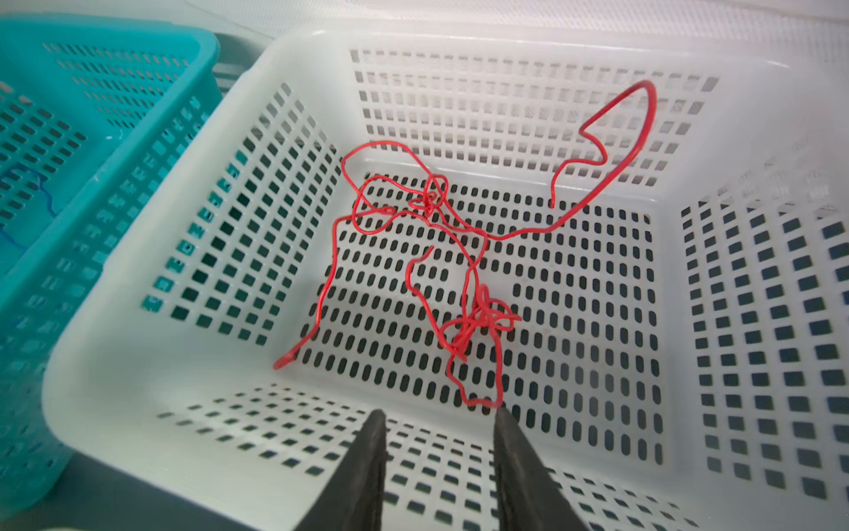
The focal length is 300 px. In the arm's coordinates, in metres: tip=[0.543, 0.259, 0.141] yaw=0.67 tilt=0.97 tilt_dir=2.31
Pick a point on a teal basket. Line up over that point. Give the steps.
Teal basket: pixel (110, 94)
Spot straight below the gripper: (451, 429)
Error right in the image: about -0.329 m
Error up in the image: about 0.272 m
Image right, in the arm's axes = (cos(yaw), sin(yaw)) = (cos(0.67), sin(0.67)) = (0.784, 0.621)
Image up, in the arm's axes = (-sin(yaw), cos(yaw)) = (-0.621, 0.784)
Move = error right * image right + error up * image up = -0.329 * (0.784, 0.621) + 0.272 * (-0.621, 0.784) = (-0.427, 0.009) m
Goal = tip + move = (0.543, 0.259) + (-0.427, 0.009) = (0.116, 0.268) m
Length of the move = sqrt((-0.427)^2 + 0.009^2) = 0.427 m
Lined up already (within 0.02 m)? 0.427 >= 0.02, so no
